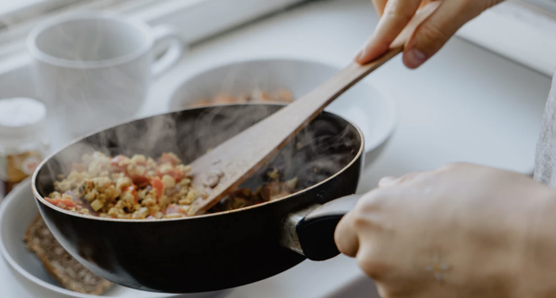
Q1. What's the span of the white plate located at (299,84) along its longest direction?
A1. Approx. 207 millimeters.

Q2. the depth at the white plate located at (299,84)?
A2. Approx. 893 millimeters.

Q3. How wide does the white ceramic mug measure?
A3. Approx. 105 millimeters.

Q4. Quick check: how far is the white ceramic mug located at (97,67) from the white plate located at (299,84)?
A4. Approx. 219 millimeters.

